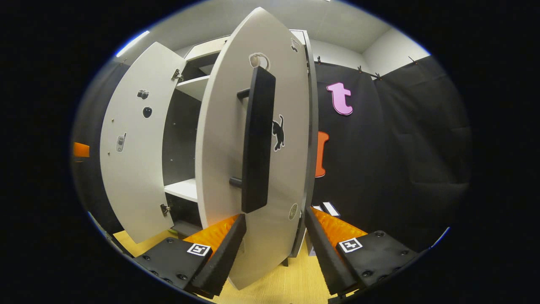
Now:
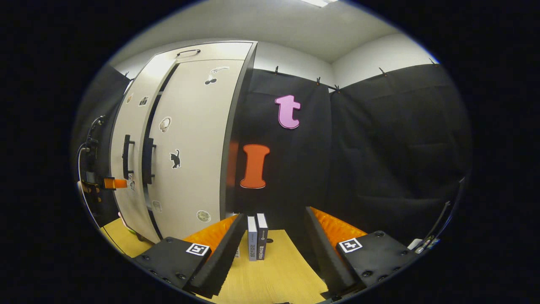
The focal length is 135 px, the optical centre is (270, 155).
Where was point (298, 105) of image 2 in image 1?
[348, 92]
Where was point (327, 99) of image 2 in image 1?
[372, 86]
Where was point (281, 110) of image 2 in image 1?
[334, 97]
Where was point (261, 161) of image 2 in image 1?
[321, 148]
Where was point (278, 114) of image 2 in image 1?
[332, 101]
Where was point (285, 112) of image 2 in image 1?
[338, 99]
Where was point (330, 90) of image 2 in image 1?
[372, 78]
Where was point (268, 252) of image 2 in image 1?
hidden
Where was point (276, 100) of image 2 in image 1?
[328, 87]
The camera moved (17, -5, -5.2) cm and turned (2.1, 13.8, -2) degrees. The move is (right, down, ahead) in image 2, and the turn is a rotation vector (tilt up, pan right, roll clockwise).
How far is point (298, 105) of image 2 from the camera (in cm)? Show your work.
Same point in image 1: (348, 92)
Lens distortion: too large to triangulate
Depth by eye ≈ 93.8 cm
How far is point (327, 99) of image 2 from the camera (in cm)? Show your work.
Same point in image 1: (372, 86)
Lens distortion: too large to triangulate
Depth by eye ≈ 97.4 cm
